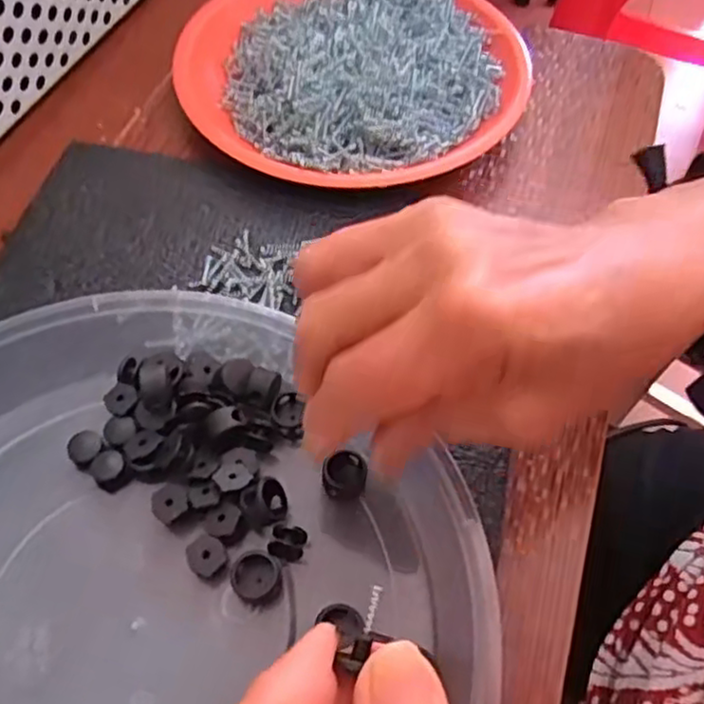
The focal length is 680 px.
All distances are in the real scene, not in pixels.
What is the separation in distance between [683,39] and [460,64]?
88.9 centimetres

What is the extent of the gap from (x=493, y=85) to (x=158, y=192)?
0.624 ft

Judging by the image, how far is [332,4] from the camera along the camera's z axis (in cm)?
41.2

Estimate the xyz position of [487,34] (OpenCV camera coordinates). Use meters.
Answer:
(0.079, -0.186, 0.398)

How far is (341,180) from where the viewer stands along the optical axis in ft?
1.097

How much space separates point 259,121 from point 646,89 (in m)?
0.244

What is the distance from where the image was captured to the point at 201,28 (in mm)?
385

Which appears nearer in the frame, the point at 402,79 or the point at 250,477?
the point at 250,477

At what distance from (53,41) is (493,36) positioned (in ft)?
0.817

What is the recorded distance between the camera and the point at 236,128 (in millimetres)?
368

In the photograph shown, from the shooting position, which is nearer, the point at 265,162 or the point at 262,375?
the point at 262,375

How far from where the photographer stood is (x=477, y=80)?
37.4 cm

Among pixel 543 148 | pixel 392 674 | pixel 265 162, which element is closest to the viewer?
pixel 392 674

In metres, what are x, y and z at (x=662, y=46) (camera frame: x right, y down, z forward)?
(0.499, -0.492, 1.089)

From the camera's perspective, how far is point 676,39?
1066 millimetres

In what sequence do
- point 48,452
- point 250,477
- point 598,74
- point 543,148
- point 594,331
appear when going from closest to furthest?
point 594,331, point 250,477, point 48,452, point 543,148, point 598,74

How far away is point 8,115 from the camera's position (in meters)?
0.368

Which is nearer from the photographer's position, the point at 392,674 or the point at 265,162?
the point at 392,674

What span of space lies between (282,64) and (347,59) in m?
0.039

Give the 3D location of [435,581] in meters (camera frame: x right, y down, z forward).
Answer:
(0.031, 0.085, 0.253)

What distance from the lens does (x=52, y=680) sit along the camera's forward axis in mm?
227

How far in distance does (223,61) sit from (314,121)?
9.3 cm

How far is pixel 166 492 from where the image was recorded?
254 millimetres
